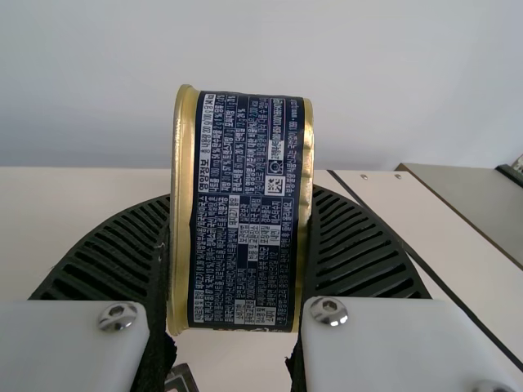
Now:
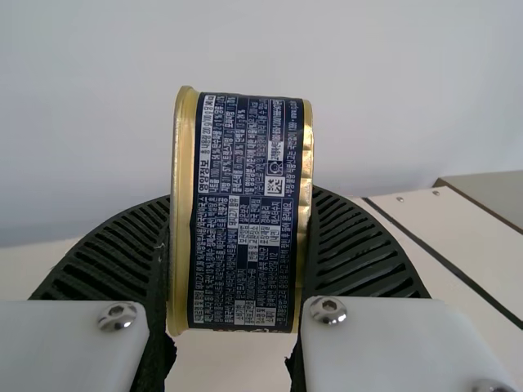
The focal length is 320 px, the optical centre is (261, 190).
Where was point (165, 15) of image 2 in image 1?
out of view
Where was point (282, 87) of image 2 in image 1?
[262, 31]
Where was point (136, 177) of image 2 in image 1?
[79, 107]
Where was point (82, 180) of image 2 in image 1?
[5, 98]
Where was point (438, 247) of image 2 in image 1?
[396, 227]
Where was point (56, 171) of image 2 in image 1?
out of view
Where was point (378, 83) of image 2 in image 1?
[363, 50]
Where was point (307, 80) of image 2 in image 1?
[291, 29]
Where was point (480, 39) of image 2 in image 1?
[467, 24]
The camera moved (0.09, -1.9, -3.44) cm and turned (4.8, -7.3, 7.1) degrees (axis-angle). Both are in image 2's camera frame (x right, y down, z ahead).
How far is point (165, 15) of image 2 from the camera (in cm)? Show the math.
In image 1: out of view, so can't triangulate
Estimated depth ≈ 28.7 cm
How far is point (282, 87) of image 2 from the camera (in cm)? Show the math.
In image 1: (262, 31)
Lens distortion: small
With the camera's turn undone = (262, 31) rotated by (-4.8, 7.3, -7.1) degrees = (285, 61)
Disparity in y = 61 − 87 = -26 px
Pixels from centre = 61 − 190 = -129 px
Depth = (focal length × move down − pixels from centre × move ahead) / disparity = (320 × (-1.9) − (-129) × (-3.44)) / (-26) = (-608 − 443.76) / (-26) = -1051.76 / (-26) = 40.5 cm
